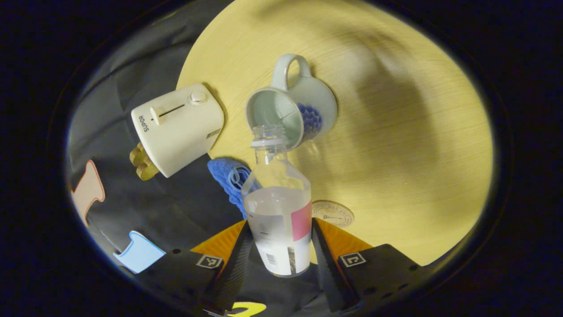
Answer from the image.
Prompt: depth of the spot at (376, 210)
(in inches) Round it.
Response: The depth is 7 in.

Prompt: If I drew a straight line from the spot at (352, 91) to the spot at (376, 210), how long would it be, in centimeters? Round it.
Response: It comes to 21 cm.

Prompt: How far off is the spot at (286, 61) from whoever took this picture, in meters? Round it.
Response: That's 0.08 m.

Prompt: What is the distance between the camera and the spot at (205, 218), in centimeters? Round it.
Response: Depth: 36 cm.

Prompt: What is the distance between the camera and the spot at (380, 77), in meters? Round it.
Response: I'd say 0.09 m.

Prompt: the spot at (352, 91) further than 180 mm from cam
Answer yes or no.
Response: no

